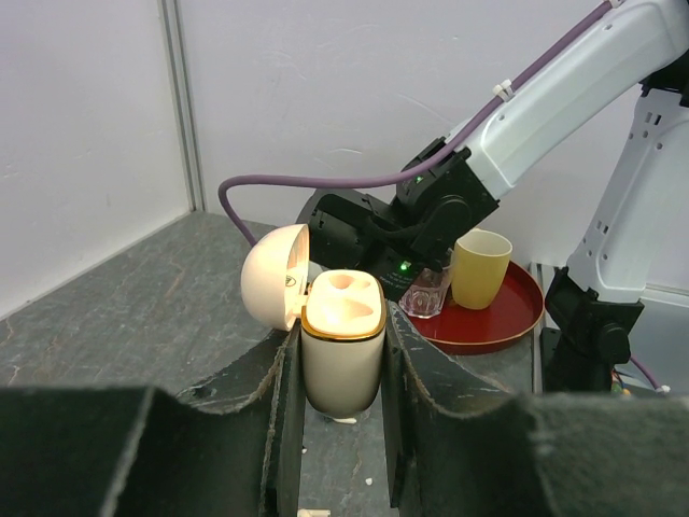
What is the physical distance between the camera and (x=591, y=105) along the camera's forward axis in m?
0.32

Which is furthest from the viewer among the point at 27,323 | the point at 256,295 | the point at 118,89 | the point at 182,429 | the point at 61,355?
the point at 118,89

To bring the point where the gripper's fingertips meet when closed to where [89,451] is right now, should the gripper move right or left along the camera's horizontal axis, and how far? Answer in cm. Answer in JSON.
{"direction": "left", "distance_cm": 1.7}

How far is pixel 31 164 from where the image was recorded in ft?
2.01

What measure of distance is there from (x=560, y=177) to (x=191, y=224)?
2.315ft

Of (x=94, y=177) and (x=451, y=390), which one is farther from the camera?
(x=94, y=177)

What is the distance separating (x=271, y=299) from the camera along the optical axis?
106 millimetres

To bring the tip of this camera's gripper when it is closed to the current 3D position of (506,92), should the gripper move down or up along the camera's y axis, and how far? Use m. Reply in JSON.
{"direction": "up", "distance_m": 0.151}

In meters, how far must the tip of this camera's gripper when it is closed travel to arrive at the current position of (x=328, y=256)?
0.21

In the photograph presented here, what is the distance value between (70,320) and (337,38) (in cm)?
60.7

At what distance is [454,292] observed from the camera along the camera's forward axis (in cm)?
64.0

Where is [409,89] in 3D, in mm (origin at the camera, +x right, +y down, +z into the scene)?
(100, -289, 715)

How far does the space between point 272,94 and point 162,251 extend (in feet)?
1.18

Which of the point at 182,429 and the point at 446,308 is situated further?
the point at 446,308

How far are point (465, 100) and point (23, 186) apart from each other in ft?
2.27

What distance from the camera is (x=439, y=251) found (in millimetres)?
352

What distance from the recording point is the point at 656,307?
675mm

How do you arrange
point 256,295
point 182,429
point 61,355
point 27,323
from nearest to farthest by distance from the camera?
1. point 182,429
2. point 256,295
3. point 61,355
4. point 27,323

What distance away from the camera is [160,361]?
0.53m

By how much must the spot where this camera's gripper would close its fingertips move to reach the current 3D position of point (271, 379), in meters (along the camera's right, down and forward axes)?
(-0.014, 0.005, -0.066)

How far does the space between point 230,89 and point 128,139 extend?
213mm

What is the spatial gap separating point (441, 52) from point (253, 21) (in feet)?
1.12

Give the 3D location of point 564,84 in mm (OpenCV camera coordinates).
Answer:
(157, -129, 308)

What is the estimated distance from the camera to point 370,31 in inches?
27.34

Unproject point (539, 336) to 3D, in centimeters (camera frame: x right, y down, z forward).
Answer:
(26.6, 10.8, 59.1)

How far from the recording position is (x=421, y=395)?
0.07 m

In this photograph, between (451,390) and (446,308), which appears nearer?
(451,390)
